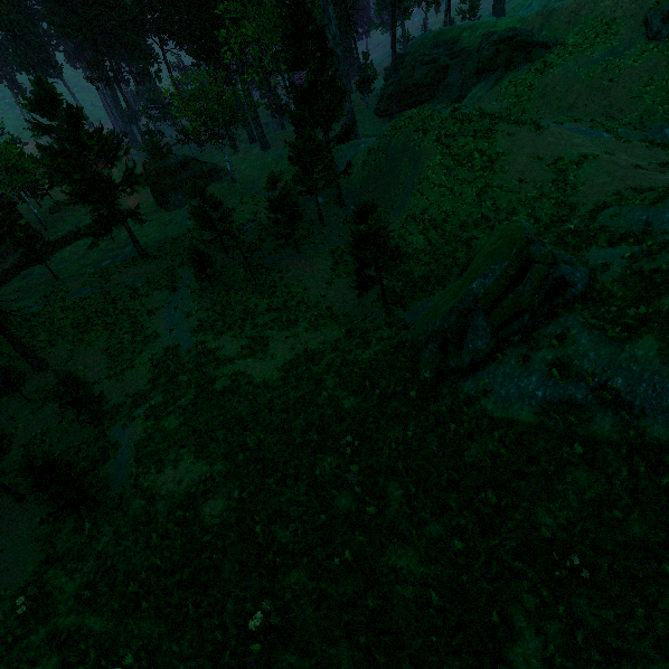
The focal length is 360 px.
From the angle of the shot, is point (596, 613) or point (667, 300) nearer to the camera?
point (596, 613)

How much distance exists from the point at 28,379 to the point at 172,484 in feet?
49.6

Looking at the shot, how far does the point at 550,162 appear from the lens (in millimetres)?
20534

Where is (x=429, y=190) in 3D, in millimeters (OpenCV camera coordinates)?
(6907, -10502, 25651)

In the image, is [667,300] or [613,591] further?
[667,300]

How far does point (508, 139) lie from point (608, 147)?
5657mm

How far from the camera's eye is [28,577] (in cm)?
1259

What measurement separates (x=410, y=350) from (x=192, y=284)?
19914 millimetres

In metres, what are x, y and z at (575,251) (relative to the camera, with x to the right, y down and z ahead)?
(10.35, -3.59, 15.01)

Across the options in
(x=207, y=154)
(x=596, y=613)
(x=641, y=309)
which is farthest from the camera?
(x=207, y=154)

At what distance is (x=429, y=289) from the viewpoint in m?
19.2

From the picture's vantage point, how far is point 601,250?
1407 cm

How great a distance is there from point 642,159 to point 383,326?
1794 centimetres

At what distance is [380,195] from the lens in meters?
31.5

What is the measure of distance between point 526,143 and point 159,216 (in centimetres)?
3741

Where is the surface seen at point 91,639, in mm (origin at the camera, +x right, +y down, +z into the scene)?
(-6404, 8024, 9807)

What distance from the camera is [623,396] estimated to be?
8.66 metres

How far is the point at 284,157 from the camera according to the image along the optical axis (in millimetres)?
44635

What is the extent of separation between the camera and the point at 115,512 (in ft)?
43.6

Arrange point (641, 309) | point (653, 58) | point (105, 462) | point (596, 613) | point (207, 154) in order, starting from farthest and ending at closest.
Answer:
point (207, 154) > point (653, 58) > point (105, 462) > point (641, 309) > point (596, 613)

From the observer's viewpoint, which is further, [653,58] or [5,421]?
[653,58]

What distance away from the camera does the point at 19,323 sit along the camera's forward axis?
2819 centimetres

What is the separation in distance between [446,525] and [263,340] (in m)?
14.4
